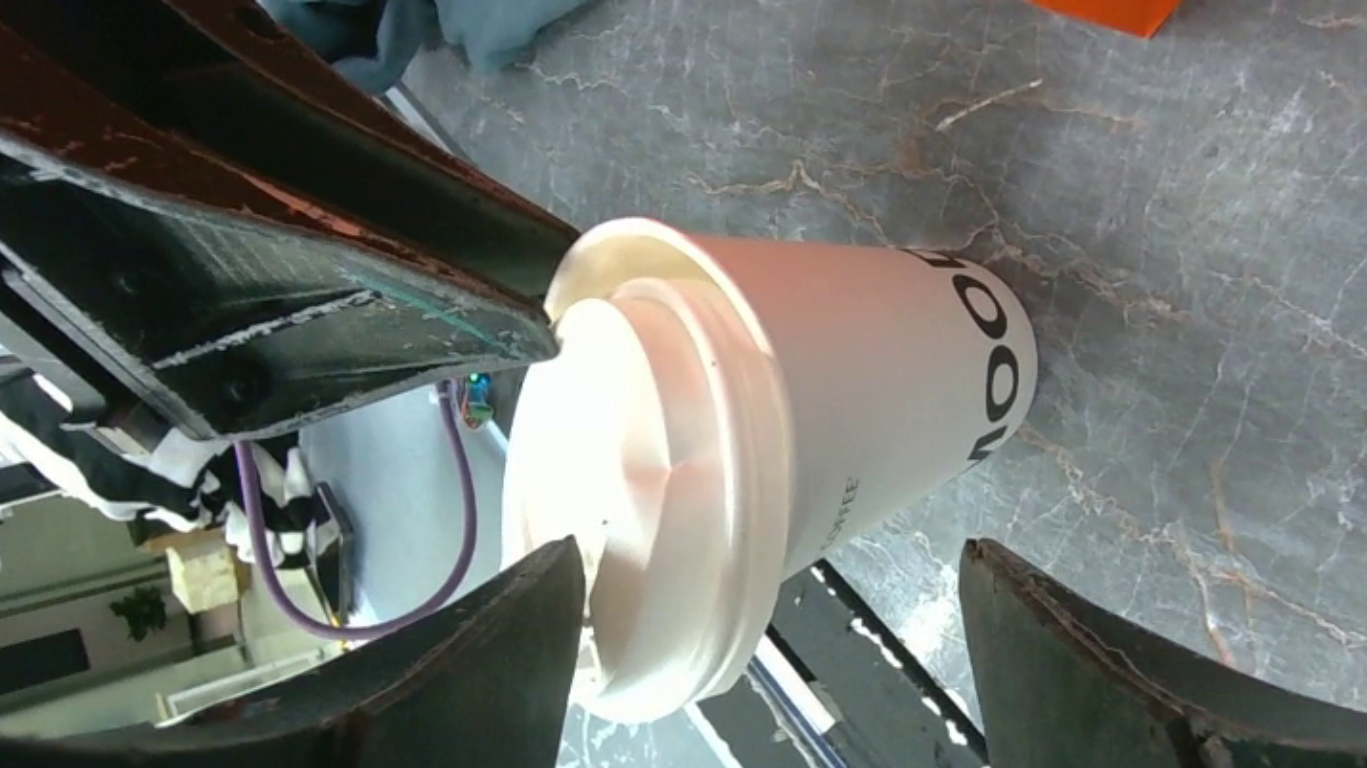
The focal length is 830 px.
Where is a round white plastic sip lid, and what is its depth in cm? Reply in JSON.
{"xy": [649, 439], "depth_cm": 14.2}
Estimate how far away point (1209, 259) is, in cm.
19.1
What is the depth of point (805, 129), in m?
0.272
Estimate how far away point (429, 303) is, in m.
0.162
